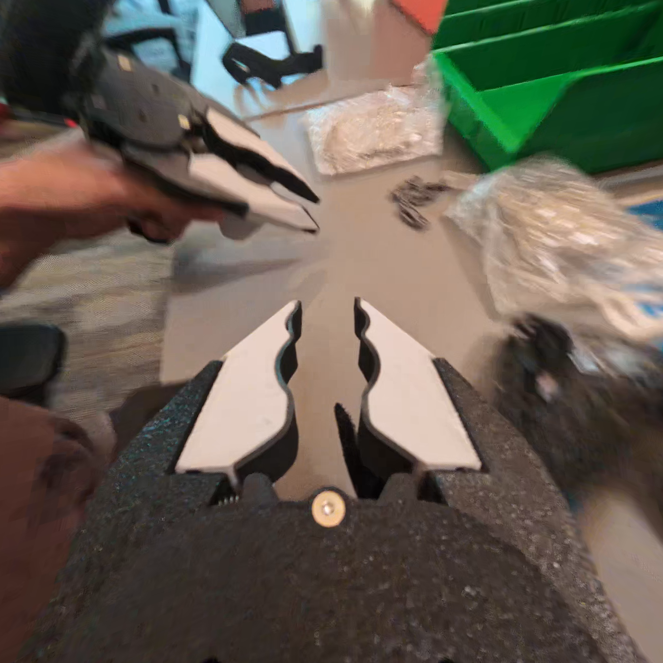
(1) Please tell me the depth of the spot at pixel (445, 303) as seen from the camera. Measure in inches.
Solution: Around 9.4in.
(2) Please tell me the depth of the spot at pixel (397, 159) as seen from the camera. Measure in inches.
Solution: Around 12.2in.
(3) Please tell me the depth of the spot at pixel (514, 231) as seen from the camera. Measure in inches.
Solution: Around 8.7in.
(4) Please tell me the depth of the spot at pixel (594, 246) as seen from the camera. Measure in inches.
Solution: Around 7.9in.
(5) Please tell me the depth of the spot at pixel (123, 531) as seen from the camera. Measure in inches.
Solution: Around 2.1in.
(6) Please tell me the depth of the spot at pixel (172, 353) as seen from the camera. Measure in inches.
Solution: Around 9.3in.
